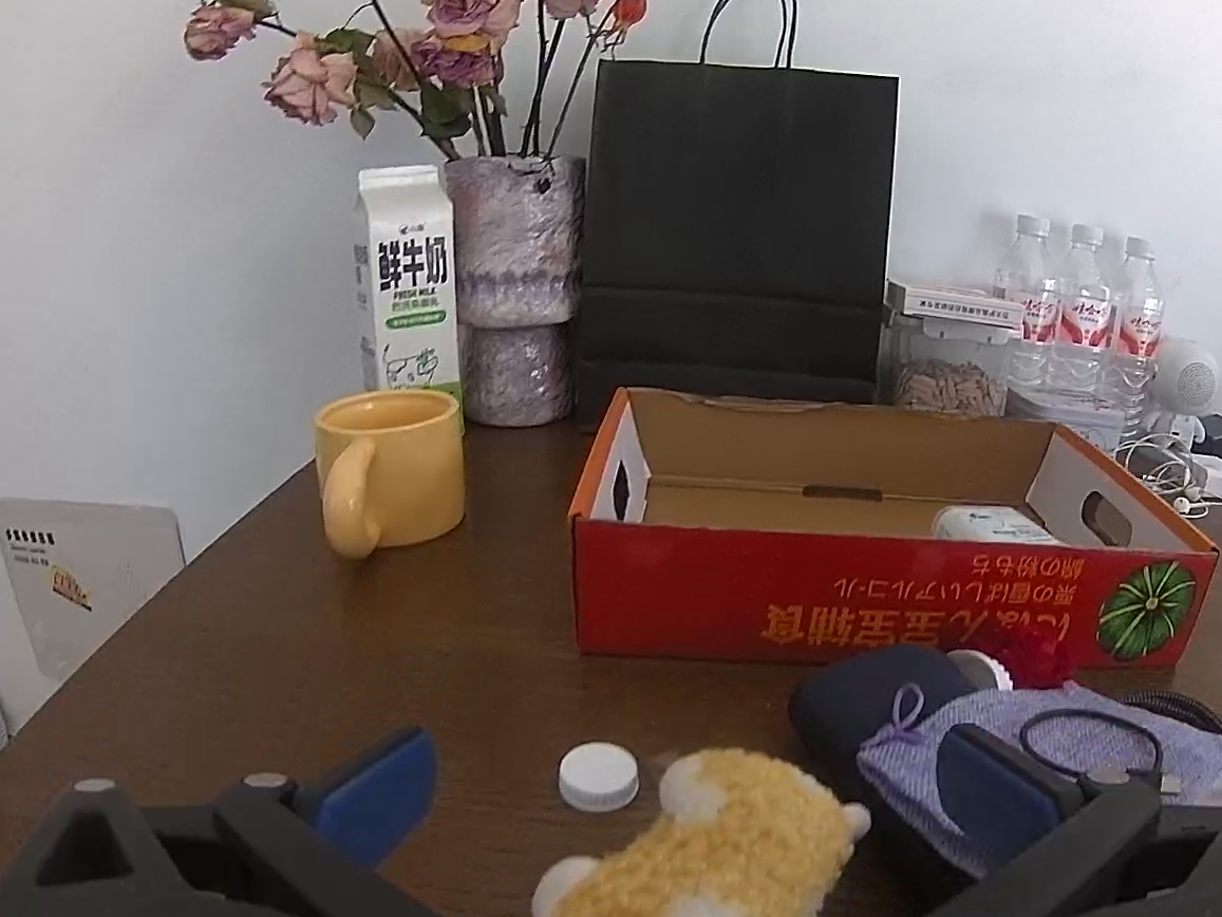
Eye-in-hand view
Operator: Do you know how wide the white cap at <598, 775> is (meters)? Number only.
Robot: 0.030
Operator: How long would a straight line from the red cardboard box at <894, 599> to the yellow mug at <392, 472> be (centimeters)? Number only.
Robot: 29.0
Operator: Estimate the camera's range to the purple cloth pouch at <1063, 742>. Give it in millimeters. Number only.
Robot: 255
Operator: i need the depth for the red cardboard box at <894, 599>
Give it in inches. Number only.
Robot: 13.8
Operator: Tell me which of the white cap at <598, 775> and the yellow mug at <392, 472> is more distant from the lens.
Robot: yellow mug
